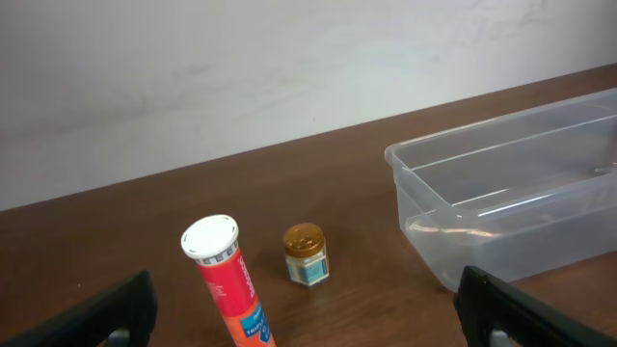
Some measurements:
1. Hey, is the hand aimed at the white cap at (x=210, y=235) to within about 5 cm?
No.
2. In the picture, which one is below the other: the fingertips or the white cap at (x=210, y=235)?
The fingertips.
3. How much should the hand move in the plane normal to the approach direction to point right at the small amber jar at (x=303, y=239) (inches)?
0.2 in left, then 4.4 in down.
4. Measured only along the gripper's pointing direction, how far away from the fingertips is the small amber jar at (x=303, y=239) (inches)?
6.5 in.
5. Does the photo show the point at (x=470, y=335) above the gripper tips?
No.
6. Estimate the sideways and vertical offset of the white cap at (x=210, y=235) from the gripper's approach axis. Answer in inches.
2.2 in left, then 1.5 in down.
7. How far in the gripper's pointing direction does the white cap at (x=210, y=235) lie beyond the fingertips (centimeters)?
7.3 cm.
